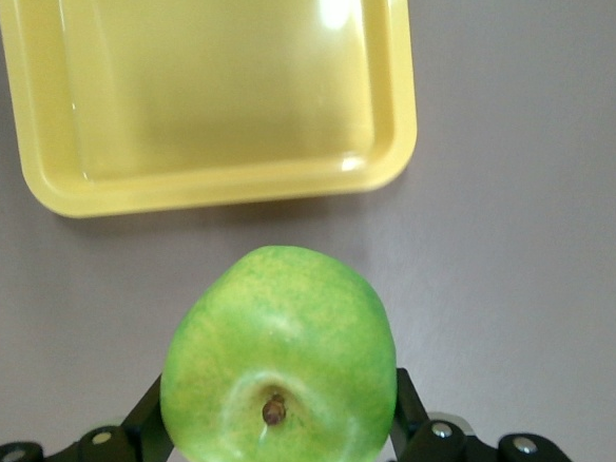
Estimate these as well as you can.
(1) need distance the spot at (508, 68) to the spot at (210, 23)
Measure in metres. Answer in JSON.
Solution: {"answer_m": 0.210}
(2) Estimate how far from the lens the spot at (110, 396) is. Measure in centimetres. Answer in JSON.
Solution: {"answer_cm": 31.2}
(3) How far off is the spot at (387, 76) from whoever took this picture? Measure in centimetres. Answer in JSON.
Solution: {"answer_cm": 26.3}
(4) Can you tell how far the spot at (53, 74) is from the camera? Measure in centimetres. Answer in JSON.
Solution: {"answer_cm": 28.3}
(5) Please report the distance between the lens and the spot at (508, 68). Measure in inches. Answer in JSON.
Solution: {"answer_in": 11.0}
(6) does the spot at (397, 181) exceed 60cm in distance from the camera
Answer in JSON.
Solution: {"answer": false}
